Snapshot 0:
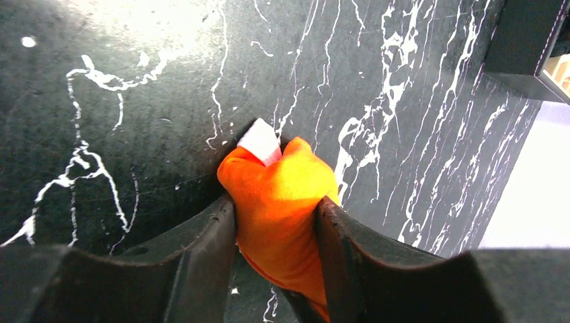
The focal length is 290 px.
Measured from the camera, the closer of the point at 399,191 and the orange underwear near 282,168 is the orange underwear near 282,168.
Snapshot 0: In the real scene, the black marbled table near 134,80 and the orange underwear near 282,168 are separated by 7 centimeters, point to point.
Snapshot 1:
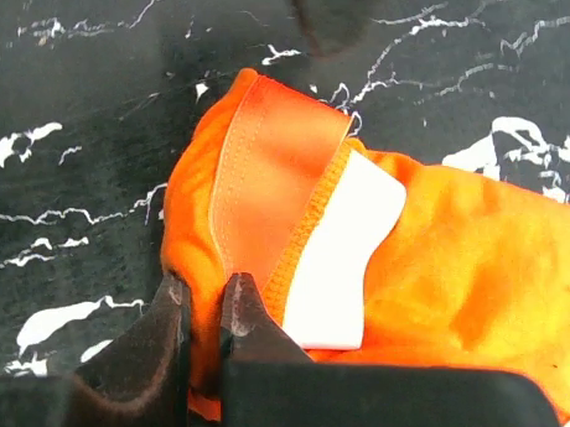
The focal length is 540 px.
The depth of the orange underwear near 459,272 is 16 centimeters.
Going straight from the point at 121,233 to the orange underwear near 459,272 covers 11 centimeters.
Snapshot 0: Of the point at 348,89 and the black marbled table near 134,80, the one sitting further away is the point at 348,89.
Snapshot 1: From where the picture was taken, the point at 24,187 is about 17 centimeters away.
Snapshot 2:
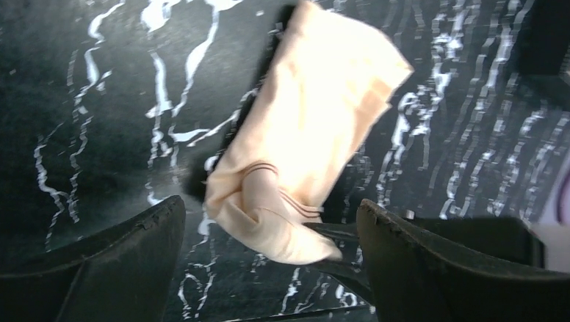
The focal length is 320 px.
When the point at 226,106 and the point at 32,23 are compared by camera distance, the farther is the point at 226,106.
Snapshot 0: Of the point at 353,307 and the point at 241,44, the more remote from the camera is the point at 241,44.
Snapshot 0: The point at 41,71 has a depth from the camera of 9 centimeters.
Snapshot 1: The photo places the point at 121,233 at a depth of 17 centimeters.
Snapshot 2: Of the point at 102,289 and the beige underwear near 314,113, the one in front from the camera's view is the point at 102,289.
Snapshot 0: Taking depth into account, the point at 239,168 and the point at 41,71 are 8 centimeters apart.
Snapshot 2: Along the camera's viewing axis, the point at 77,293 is 7 centimeters out.
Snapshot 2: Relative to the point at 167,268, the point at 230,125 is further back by 7 centimeters.
